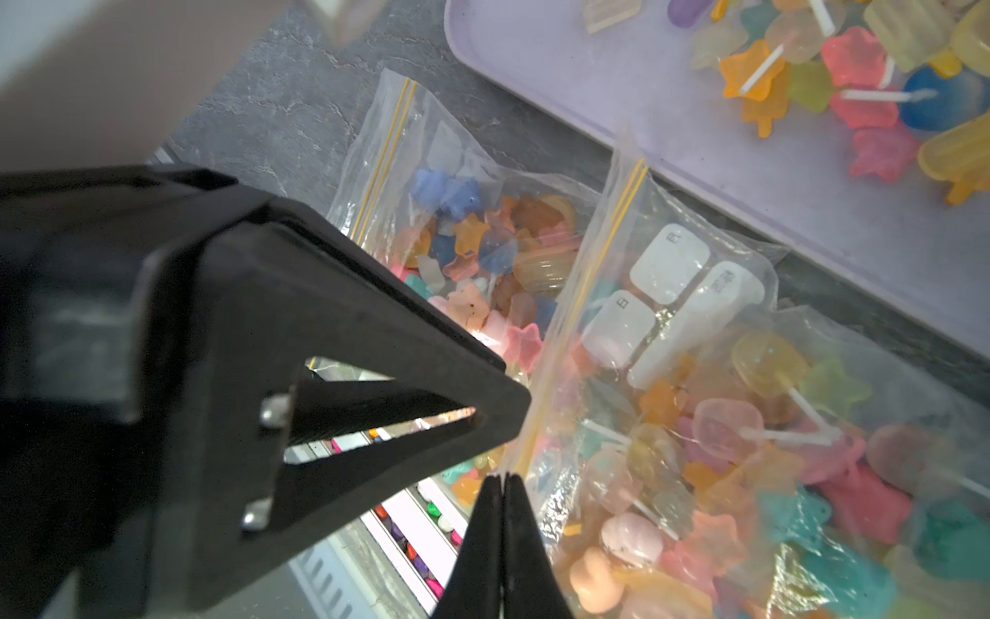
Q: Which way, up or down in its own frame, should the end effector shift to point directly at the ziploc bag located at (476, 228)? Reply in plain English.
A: In the gripper's own frame, pointing straight at the ziploc bag located at (476, 228) requires the gripper to move up.
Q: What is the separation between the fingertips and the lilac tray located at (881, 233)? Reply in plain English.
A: The lilac tray located at (881, 233) lies roughly 16.6 centimeters from the fingertips.
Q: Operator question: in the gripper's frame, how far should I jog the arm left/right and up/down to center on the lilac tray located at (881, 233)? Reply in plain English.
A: The sideways and vertical offset from the gripper's axis to the lilac tray located at (881, 233) is 14.4 centimeters right and 5.1 centimeters up.
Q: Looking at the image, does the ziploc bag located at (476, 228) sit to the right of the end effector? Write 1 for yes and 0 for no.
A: 0
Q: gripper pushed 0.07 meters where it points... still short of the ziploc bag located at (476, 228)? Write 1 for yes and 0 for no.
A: 1
